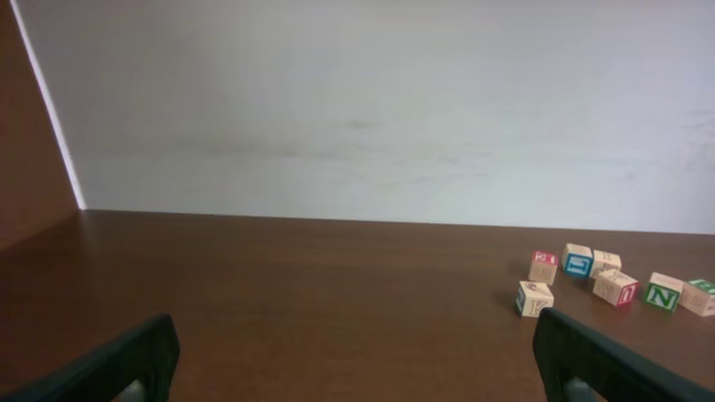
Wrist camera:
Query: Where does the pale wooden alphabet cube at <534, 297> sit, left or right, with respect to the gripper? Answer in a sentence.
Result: To reach the pale wooden alphabet cube at <534, 297>, the hand has to go right.
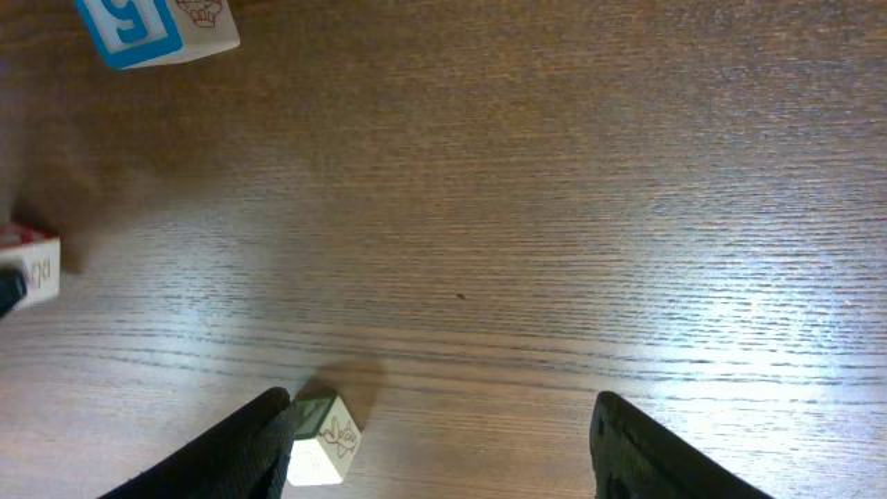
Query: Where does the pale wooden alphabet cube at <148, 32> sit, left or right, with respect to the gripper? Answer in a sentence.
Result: To reach the pale wooden alphabet cube at <148, 32>, the hand has to go left.
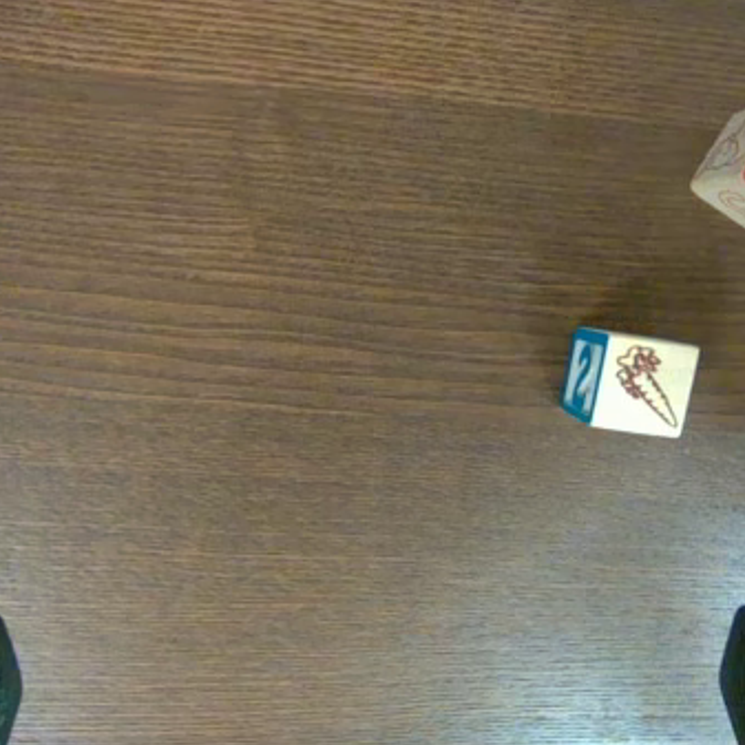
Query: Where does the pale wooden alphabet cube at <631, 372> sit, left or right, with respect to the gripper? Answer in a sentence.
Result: To reach the pale wooden alphabet cube at <631, 372>, the hand has to go right.
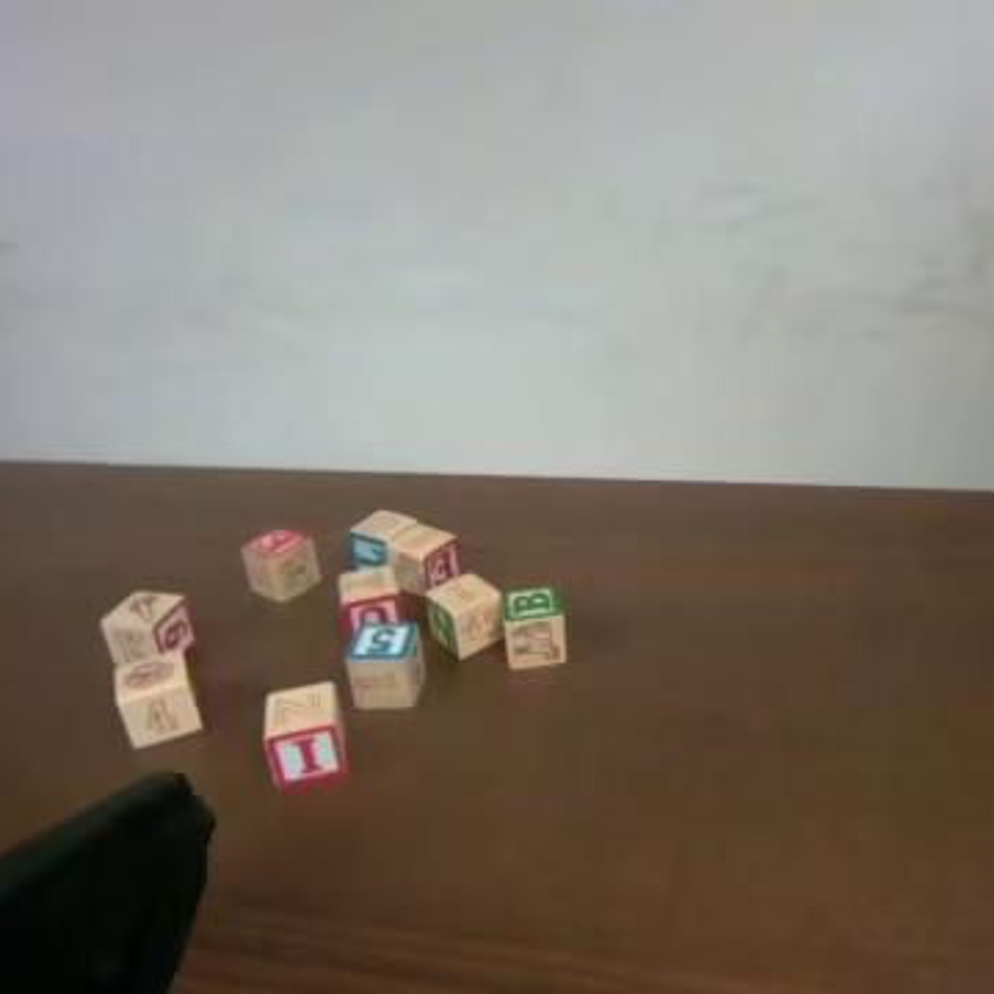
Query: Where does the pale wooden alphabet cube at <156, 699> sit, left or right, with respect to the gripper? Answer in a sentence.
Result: To reach the pale wooden alphabet cube at <156, 699>, the hand has to go left.
